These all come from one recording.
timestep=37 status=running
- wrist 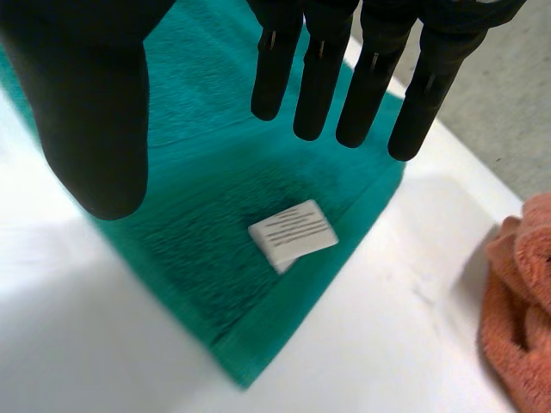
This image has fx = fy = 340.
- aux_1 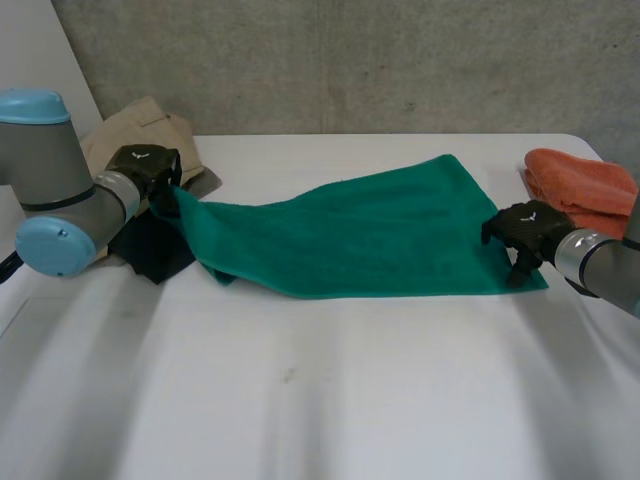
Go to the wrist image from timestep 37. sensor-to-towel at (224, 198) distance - 16 cm.
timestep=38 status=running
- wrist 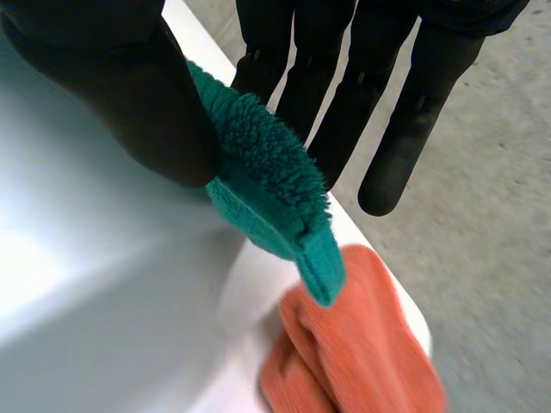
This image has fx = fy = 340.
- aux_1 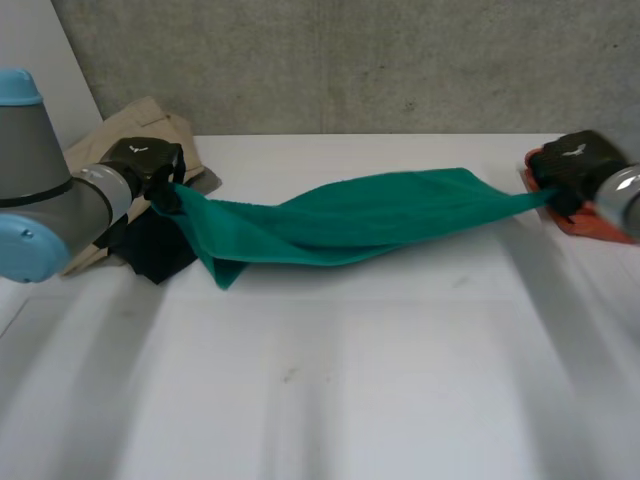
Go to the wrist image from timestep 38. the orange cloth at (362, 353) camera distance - 22 cm.
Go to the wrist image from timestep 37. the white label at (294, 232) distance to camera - 17 cm.
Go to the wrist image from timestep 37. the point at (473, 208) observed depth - 34 cm.
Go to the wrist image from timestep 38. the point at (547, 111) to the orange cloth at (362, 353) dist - 43 cm.
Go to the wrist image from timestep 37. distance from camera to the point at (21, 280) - 10 cm.
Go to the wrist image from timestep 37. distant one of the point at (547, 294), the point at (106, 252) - The point at (547, 294).
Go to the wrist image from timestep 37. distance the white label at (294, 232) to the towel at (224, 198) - 4 cm.
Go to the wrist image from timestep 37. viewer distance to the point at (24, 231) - 11 cm.
